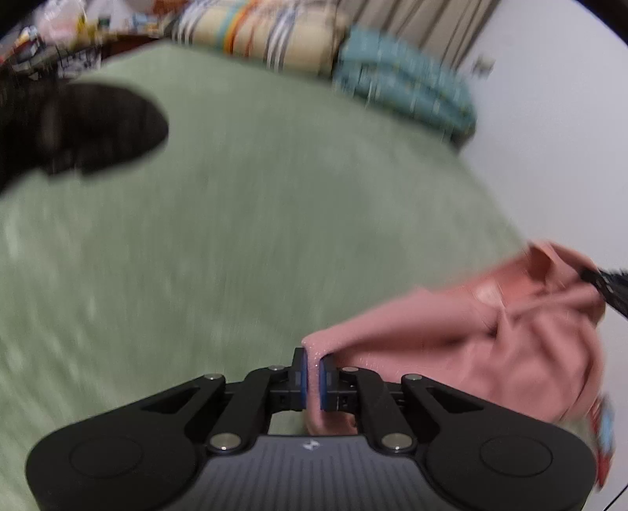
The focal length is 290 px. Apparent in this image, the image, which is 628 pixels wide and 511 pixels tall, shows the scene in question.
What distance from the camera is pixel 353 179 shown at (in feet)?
1.614

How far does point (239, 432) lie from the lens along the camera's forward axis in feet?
0.211

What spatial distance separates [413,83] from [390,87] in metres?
0.136

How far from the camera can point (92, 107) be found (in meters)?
0.242

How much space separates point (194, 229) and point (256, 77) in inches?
30.38

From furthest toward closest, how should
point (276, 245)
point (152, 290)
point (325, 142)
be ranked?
point (325, 142) > point (276, 245) > point (152, 290)

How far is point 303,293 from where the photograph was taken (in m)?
0.287

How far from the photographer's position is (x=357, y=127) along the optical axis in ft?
2.417

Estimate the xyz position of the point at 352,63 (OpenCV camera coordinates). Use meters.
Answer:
(0.175, -0.946, 0.972)

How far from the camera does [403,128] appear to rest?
1.036m

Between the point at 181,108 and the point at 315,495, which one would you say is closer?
the point at 315,495

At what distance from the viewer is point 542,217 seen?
0.741 metres

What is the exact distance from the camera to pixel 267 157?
0.424m

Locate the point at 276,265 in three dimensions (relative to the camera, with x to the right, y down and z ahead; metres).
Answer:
(-0.035, -0.021, 0.295)

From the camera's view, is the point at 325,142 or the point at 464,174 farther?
the point at 464,174

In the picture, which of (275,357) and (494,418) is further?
(275,357)

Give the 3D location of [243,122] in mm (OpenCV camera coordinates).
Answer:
(-128, -310, 481)

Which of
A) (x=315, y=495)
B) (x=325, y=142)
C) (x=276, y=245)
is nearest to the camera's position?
(x=315, y=495)

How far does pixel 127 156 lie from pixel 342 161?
380mm

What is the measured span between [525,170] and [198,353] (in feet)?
3.918

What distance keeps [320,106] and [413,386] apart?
2.814 feet

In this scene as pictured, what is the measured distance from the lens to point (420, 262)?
1.351 ft

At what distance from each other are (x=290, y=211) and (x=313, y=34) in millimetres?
980
